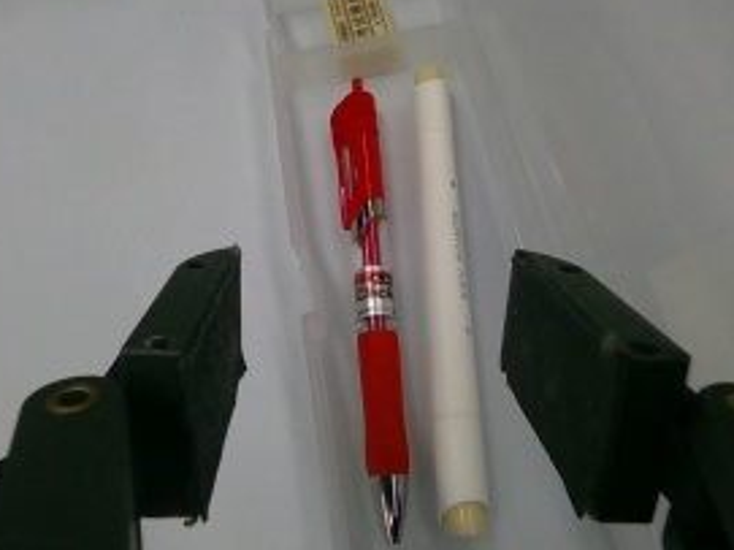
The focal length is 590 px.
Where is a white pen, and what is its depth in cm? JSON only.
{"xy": [448, 291], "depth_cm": 16.9}
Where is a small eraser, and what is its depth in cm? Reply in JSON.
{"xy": [358, 14], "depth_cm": 21.7}
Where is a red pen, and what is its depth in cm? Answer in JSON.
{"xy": [372, 291], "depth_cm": 17.0}
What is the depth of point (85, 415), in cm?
6.4
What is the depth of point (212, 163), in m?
0.212
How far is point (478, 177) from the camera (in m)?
0.197
